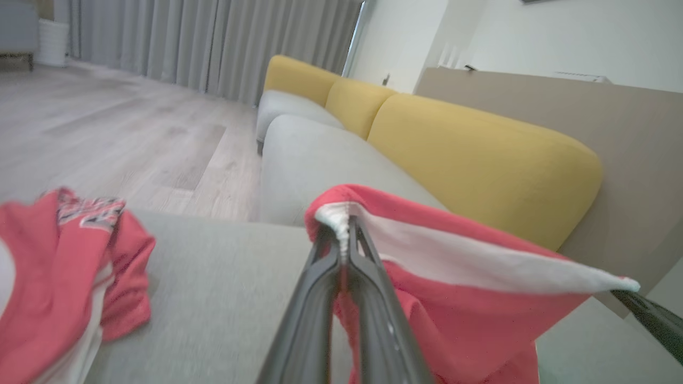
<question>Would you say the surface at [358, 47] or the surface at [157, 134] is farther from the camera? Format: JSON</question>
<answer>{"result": "surface at [358, 47]"}</answer>
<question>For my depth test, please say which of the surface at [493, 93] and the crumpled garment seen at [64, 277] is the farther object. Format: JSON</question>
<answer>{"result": "surface at [493, 93]"}</answer>
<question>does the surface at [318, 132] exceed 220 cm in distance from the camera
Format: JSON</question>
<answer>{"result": false}</answer>
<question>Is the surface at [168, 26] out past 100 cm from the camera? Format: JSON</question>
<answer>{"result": true}</answer>
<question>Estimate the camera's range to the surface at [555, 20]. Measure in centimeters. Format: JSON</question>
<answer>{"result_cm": 124}</answer>
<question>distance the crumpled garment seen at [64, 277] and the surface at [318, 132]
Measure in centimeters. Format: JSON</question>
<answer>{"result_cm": 108}</answer>
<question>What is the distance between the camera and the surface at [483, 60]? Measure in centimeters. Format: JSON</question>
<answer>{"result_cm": 163}</answer>
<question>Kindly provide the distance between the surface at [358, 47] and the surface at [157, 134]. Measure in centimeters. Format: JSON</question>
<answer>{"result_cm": 242}</answer>
